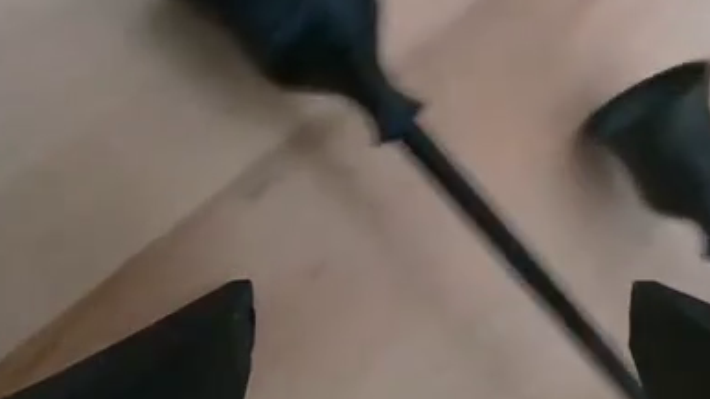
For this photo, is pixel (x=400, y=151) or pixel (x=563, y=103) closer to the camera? pixel (x=400, y=151)
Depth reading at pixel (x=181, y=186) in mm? 105 mm
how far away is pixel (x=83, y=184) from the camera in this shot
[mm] 98 mm
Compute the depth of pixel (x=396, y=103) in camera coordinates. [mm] 103 mm
